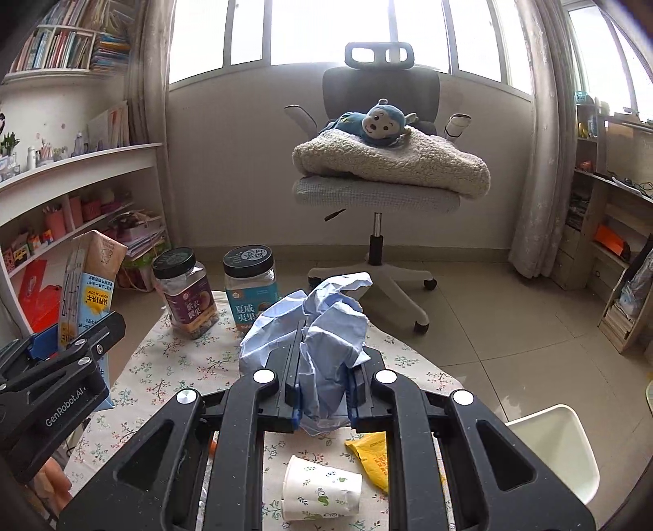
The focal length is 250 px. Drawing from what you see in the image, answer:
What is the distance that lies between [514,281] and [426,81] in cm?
111.6

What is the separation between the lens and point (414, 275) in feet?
3.411

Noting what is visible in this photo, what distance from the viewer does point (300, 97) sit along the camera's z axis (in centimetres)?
102.1

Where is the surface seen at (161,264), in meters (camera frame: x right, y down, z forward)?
(-0.314, -0.005, 0.404)

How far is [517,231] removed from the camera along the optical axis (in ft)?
3.659

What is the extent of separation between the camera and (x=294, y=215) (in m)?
1.292

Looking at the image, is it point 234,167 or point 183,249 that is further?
point 234,167

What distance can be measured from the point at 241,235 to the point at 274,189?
0.326 metres

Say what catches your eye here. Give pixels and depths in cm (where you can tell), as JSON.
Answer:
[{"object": "office chair", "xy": [378, 195], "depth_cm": 61.1}, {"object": "white bin", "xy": [551, 441]}, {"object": "carton", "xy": [88, 294]}, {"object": "floral tablecloth", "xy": [180, 368], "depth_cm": 38.7}, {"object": "paper cup", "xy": [323, 494]}, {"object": "yellow wrapper", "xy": [372, 458], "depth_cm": 24.5}]

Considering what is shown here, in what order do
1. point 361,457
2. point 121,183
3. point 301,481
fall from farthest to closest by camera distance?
point 121,183
point 361,457
point 301,481

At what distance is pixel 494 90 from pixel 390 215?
3.311ft

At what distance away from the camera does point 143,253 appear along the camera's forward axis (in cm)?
100.7

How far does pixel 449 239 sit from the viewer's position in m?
1.312

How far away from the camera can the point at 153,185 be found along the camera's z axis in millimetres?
1092

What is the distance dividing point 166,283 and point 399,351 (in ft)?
1.559

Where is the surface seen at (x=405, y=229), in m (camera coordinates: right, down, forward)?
(0.426, -0.201, 1.307)

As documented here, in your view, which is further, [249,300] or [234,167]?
[234,167]

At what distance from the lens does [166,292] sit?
406 mm
